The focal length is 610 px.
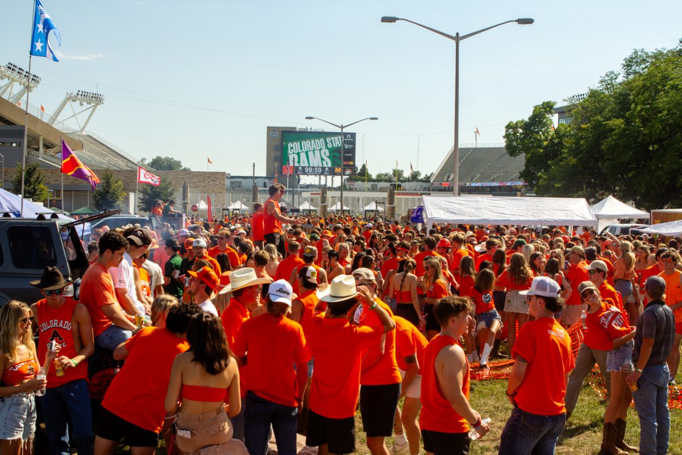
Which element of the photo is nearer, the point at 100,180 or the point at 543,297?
the point at 543,297

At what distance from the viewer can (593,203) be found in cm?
4662

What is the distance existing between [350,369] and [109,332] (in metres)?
2.07

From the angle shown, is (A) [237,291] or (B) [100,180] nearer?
(A) [237,291]

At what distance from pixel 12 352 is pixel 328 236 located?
10320mm

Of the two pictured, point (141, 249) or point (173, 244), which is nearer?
point (141, 249)

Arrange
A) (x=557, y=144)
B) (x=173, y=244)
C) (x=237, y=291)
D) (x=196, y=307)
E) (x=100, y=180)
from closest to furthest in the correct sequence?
1. (x=196, y=307)
2. (x=237, y=291)
3. (x=173, y=244)
4. (x=100, y=180)
5. (x=557, y=144)

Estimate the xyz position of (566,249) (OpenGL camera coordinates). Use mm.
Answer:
(4633, -449, -12539)

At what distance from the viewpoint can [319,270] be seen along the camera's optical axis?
7.51 meters

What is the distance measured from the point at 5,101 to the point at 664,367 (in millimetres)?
49781

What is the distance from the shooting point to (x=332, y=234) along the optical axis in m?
16.3

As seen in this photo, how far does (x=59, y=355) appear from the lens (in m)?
4.79

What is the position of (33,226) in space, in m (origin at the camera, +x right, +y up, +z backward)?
(-3.60, 0.02, -7.16)

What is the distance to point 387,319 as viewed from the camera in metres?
4.68

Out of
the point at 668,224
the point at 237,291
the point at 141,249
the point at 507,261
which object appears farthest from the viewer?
the point at 668,224

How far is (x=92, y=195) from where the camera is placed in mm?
46156

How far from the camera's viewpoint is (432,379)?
4.21 metres

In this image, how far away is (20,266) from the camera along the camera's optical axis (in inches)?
279

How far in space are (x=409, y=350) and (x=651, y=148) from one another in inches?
1487

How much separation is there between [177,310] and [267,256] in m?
3.18

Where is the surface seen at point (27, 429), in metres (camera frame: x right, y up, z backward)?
(-2.40, -1.55, -4.68)

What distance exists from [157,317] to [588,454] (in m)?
4.40

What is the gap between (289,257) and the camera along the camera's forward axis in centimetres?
871
